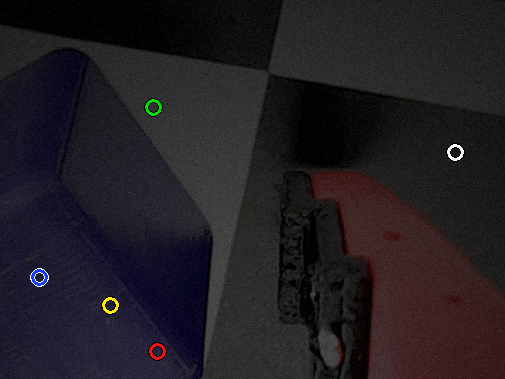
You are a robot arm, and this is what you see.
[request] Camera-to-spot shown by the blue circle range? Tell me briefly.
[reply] About 7.5 cm from the camera.
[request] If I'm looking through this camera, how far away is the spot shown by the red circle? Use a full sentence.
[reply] The spot shown by the red circle sits about 7.9 cm away.
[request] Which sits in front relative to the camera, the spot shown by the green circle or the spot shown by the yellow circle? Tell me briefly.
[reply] That's the spot shown by the yellow circle.
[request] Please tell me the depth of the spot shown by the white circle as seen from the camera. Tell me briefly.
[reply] Approximately 10.6 cm.
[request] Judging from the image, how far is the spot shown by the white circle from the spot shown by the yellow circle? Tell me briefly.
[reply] Just about 5.6 cm.
